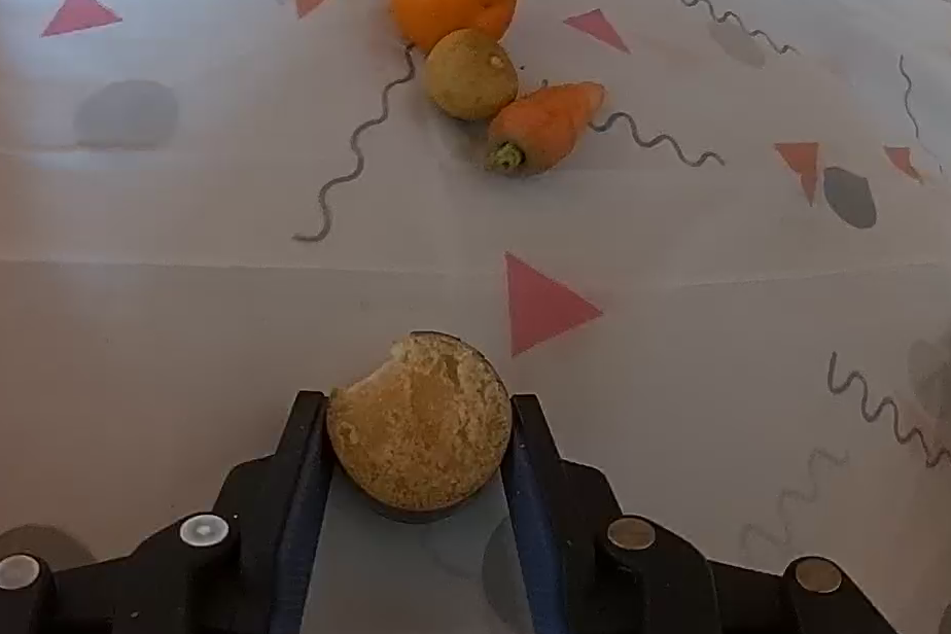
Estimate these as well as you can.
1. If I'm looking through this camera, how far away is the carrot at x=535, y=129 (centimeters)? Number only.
16.0
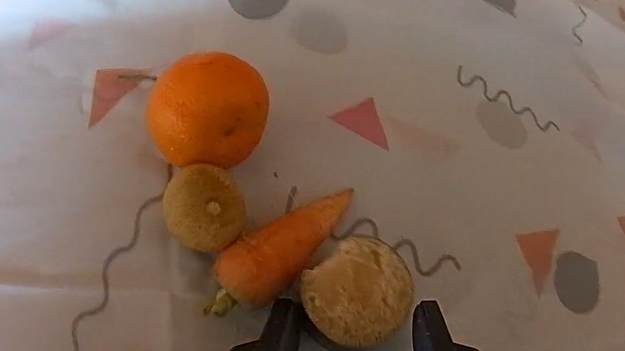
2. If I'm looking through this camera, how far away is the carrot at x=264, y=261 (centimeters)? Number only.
11.0
